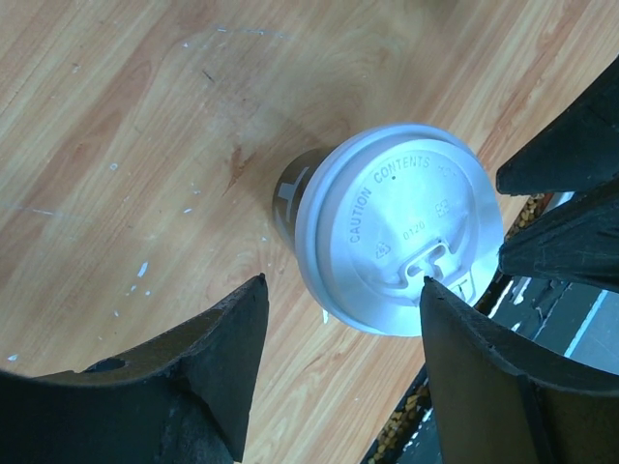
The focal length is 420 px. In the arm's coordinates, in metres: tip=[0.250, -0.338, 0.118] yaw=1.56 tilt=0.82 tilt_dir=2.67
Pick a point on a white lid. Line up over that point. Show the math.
White lid: at (398, 222)
Spot straight below the gripper: (340, 282)
Gap right in the image: about 0.025 m
Gap up in the image: about 0.020 m
Image right, in the arm's axes = (cos(yaw), sin(yaw)) = (cos(1.56), sin(1.56)) = (0.011, 1.000)
Image up, in the arm's axes = (-sin(yaw), cos(yaw)) = (-1.000, 0.011)
Move = gap right * image right + gap up * image up = 0.025 * (0.011, 1.000) + 0.020 * (-1.000, 0.011) = (-0.020, 0.025) m
New position = tip + move = (0.250, -0.338) + (-0.020, 0.025) = (0.230, -0.313) m
Length of the move = sqrt((-0.020)^2 + 0.025^2) = 0.032 m
Lined up already (within 0.02 m)? 0.032 >= 0.02, so no
